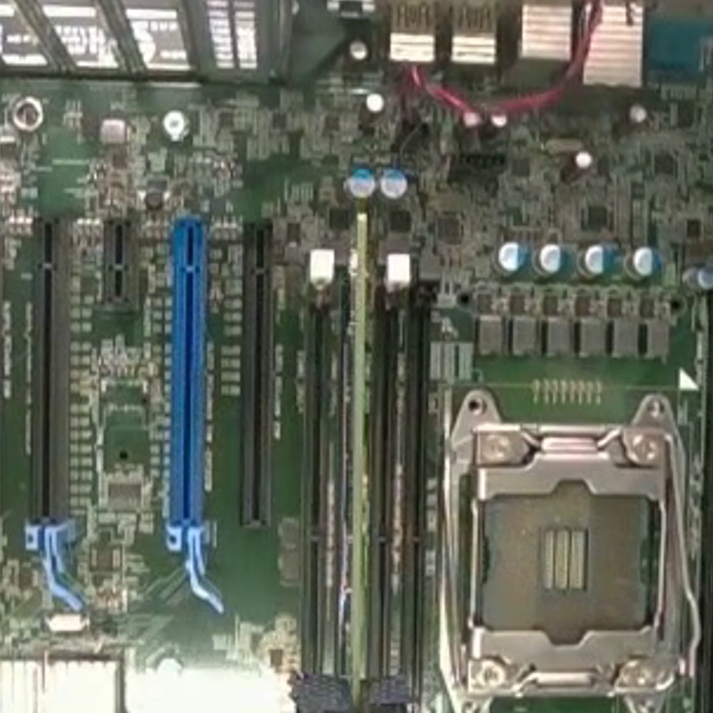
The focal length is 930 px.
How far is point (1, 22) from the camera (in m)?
0.236
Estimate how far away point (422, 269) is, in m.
0.264
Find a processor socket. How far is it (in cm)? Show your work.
Pixel: (563, 516)
Endpoints: (569, 424), (569, 695)
Apparent size = 695 - 424 = 271 px
Real size ~ 8.3 cm
Depth = focal length * real size / apparent size = 930 * 8.3 / 271 = 28.5 cm
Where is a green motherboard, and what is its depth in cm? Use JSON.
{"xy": [391, 257], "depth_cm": 26.5}
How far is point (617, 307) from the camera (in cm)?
28.6
